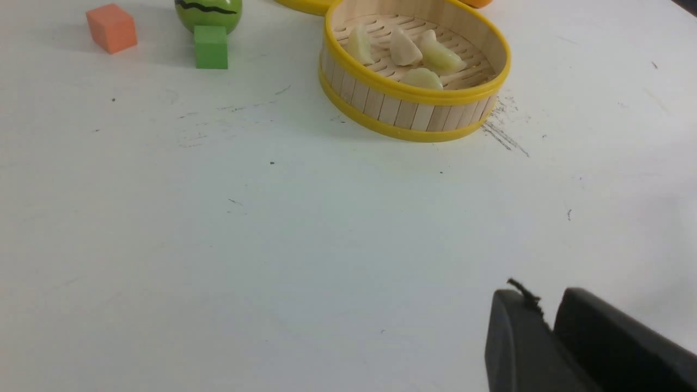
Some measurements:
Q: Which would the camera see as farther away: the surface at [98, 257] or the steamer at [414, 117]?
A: steamer at [414, 117]
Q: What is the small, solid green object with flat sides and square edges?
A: A green cube
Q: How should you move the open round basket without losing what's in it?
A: Keep it level and move slowly
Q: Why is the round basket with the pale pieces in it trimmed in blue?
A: Its trim is actually yellow, not blue.
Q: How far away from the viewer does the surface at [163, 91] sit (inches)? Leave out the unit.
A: 20.8
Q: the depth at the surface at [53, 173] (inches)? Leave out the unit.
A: 17.1
